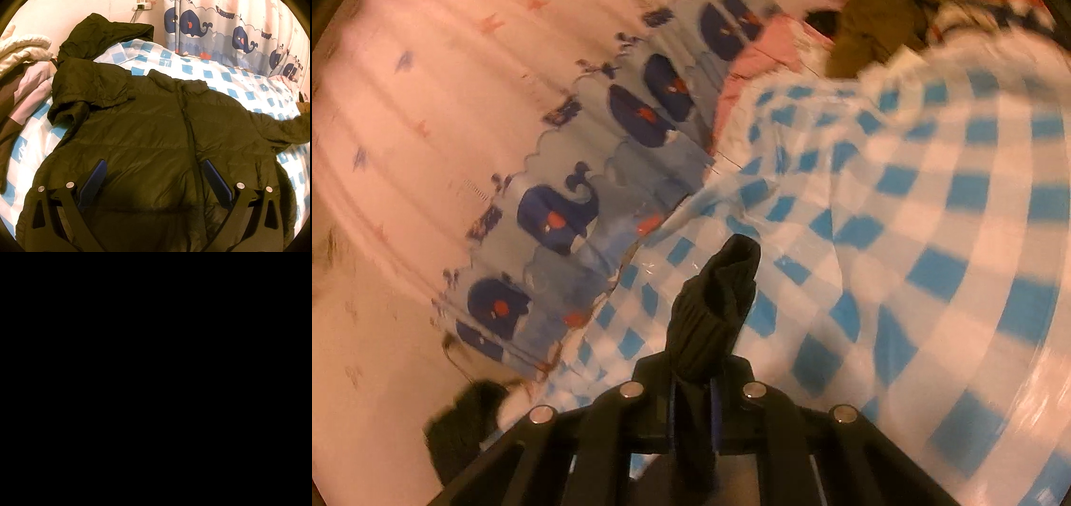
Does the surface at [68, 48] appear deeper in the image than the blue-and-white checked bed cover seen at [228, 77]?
Nope.
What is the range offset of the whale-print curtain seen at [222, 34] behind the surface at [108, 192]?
Approximately 18.1 in.
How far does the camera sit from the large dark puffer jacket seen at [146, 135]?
Approximately 8.7 in.
